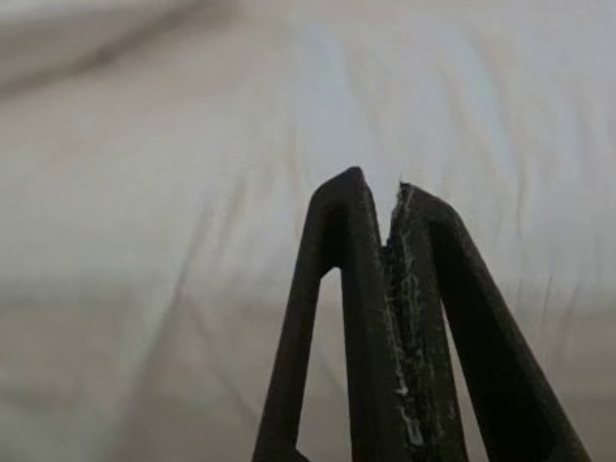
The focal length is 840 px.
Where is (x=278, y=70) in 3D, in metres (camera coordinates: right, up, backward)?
(-0.019, 0.101, -0.532)

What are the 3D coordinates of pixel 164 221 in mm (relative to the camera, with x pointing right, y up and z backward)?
(-76, 5, -445)

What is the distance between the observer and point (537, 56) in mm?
531

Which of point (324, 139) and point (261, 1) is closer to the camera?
point (324, 139)

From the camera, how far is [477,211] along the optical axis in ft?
1.444

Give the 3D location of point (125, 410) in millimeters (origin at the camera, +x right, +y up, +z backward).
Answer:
(-98, -96, -450)

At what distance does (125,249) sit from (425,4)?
29.1cm

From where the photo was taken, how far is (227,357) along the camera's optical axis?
43.6 cm

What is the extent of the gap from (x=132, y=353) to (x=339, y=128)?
0.171 m

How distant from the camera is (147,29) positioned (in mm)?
562

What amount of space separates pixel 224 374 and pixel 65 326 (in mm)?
87

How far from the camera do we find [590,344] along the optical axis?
0.424 metres

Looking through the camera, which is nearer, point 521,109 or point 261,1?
point 521,109

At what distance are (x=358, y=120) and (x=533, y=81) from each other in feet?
0.370

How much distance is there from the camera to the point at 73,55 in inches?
21.14

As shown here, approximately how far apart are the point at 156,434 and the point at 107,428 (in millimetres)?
27

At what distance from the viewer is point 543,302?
41.9cm

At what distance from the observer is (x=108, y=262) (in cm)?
43.5

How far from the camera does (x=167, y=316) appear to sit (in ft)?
1.416

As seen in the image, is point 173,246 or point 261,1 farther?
point 261,1

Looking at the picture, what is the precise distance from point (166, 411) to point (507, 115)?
25.5cm
